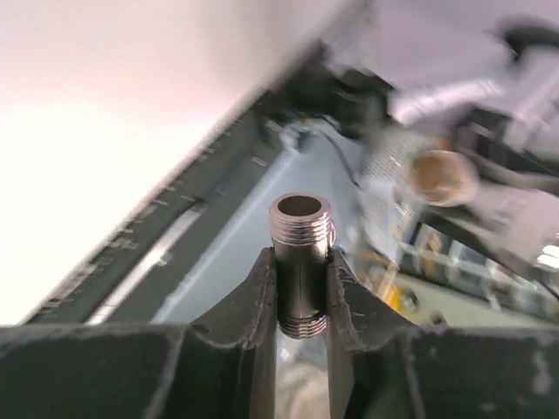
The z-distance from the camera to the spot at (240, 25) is 0.436 m.
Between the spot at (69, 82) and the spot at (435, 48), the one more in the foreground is the spot at (69, 82).
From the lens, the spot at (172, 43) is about 0.368 m away.
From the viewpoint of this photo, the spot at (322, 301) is 0.125 m away.
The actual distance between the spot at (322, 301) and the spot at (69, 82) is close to 0.280 m.
